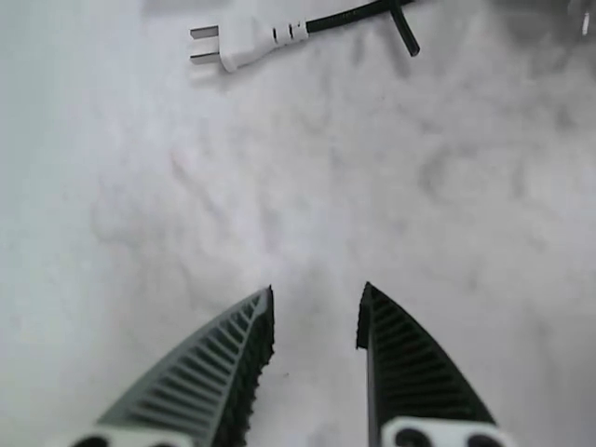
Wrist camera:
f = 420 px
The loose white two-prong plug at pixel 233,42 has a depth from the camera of 7.1 in.
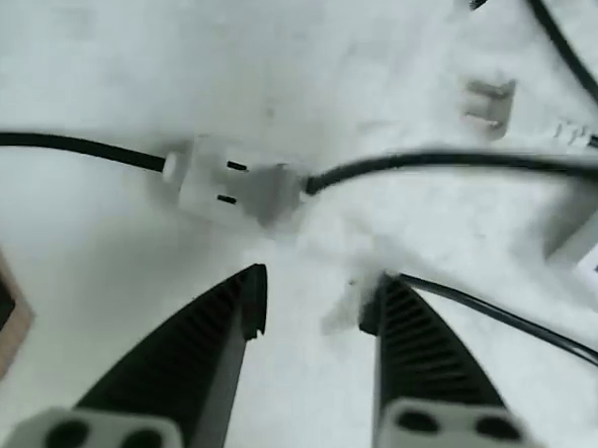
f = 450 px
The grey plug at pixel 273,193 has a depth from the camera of 6.4 in.
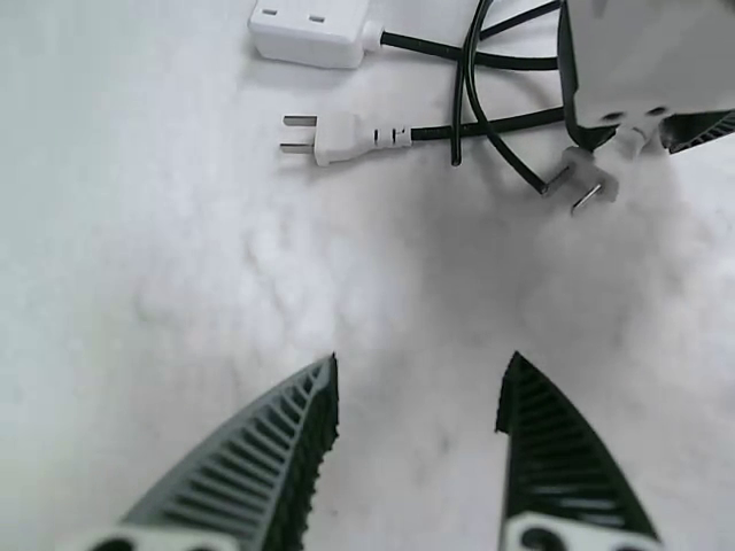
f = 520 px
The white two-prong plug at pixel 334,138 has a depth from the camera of 8.1 in.
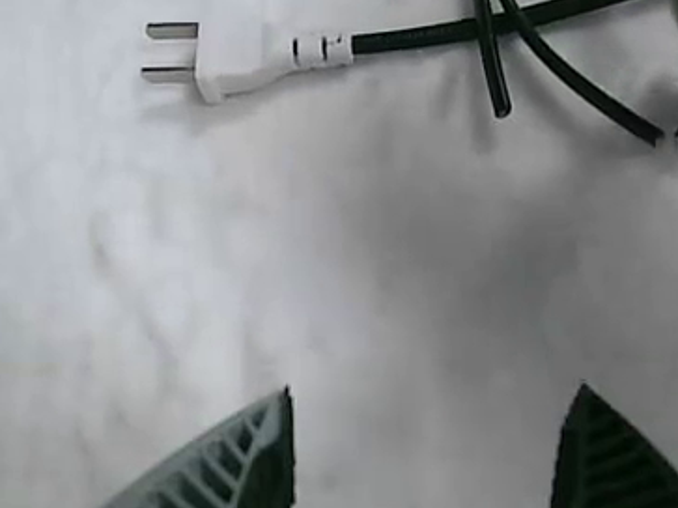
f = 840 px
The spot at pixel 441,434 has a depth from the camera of 7.0 in.
